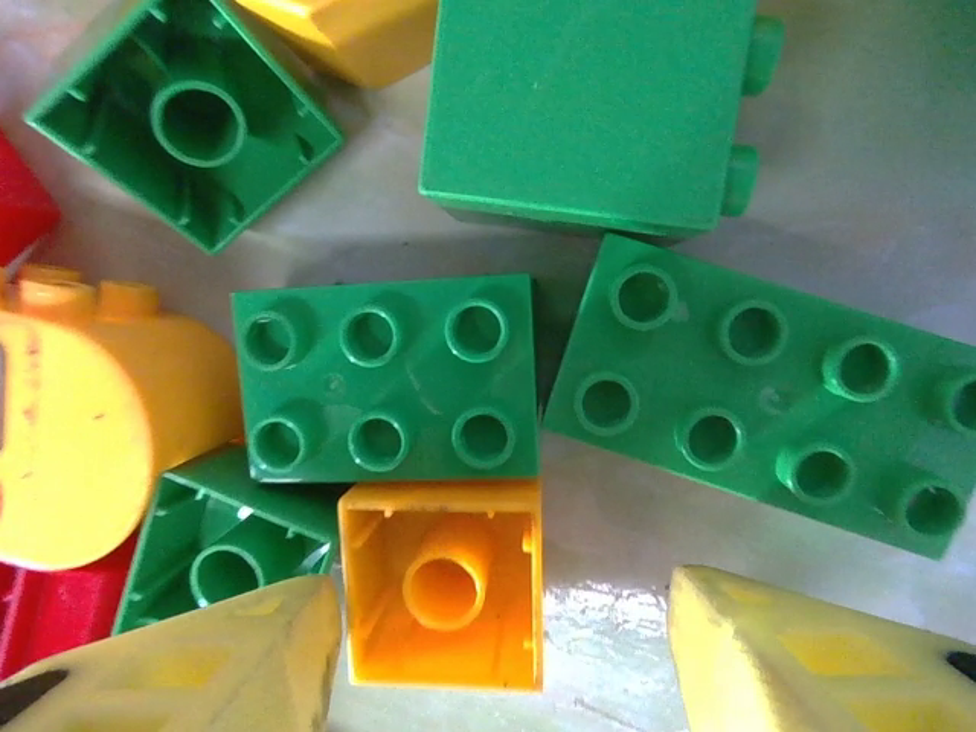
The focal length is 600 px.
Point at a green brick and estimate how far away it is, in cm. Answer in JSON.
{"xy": [815, 407], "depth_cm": 8.5}
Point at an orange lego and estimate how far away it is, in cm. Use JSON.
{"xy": [443, 557], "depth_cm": 9.4}
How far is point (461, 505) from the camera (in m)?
0.09
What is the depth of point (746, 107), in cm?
10.0
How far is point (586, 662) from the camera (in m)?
0.12
